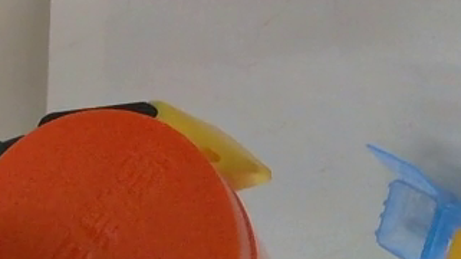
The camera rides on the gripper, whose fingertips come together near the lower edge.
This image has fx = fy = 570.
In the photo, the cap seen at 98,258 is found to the left of the gripper.
